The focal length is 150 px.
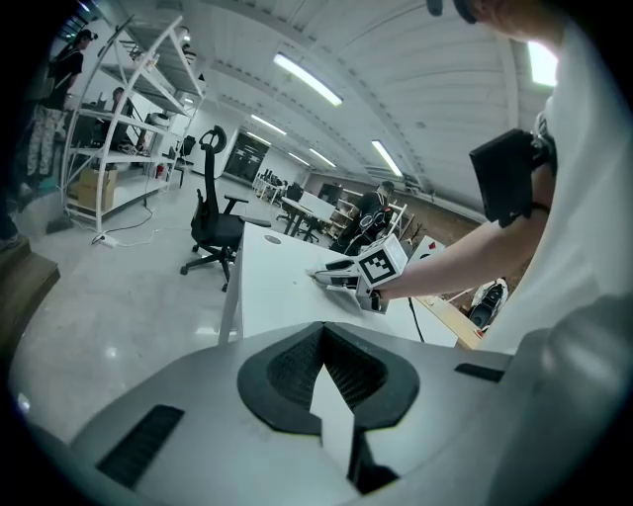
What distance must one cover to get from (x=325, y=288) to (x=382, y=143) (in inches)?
125.73

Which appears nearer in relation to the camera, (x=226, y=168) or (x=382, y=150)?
(x=382, y=150)

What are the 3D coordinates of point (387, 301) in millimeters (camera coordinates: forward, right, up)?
(319, 156, -117)

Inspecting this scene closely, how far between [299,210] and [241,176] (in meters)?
4.628

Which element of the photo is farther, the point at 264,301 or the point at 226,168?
the point at 226,168

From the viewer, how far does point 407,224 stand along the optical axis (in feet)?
12.557

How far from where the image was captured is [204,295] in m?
0.986

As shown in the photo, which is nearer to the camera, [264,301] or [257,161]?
[264,301]

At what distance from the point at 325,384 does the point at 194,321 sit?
43.22 inches

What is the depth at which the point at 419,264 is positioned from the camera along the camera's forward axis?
242 millimetres

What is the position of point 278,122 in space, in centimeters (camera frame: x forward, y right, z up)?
(406.6, -139.7, 440.9)

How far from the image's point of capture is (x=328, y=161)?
507.4cm

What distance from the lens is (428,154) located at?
2.296 m

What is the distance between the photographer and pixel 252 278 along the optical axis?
252 millimetres

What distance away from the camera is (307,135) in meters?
4.398

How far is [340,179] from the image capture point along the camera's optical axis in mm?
5439

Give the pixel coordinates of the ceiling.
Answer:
(309, 80)

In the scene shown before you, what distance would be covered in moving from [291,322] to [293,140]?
6.560 metres
